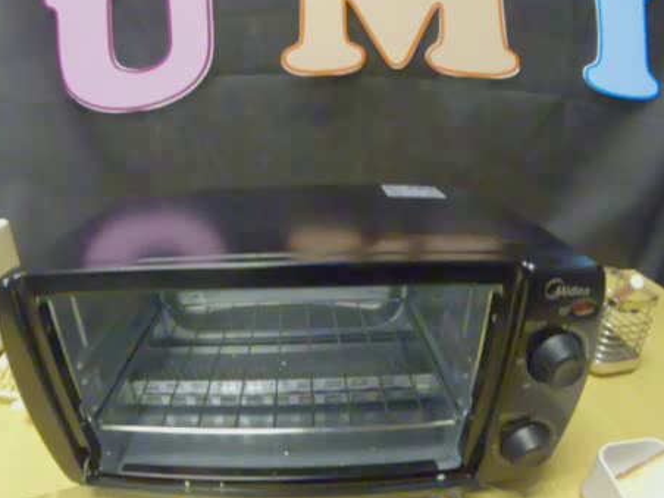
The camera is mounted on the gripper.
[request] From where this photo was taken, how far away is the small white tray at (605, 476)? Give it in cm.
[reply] 25.0 centimeters
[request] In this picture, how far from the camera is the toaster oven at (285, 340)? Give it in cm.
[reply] 41.6 centimeters
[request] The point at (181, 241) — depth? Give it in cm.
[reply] 24.9 centimeters
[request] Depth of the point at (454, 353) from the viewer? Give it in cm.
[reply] 29.7 centimeters
